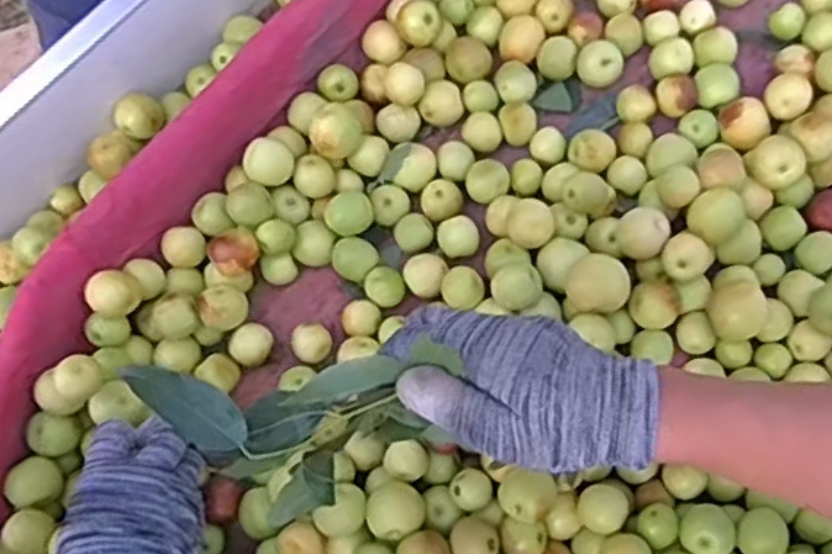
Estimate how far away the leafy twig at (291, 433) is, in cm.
38.1
